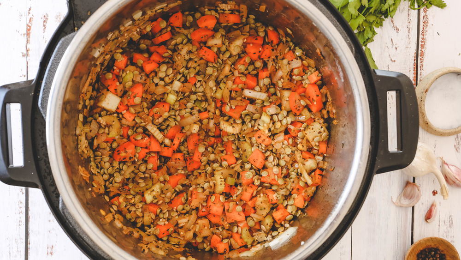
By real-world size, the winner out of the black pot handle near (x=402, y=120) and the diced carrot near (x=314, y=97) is the black pot handle.
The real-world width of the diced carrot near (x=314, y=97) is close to thirteen millimetres.
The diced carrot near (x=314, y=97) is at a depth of three hundred thirty-seven millimetres.
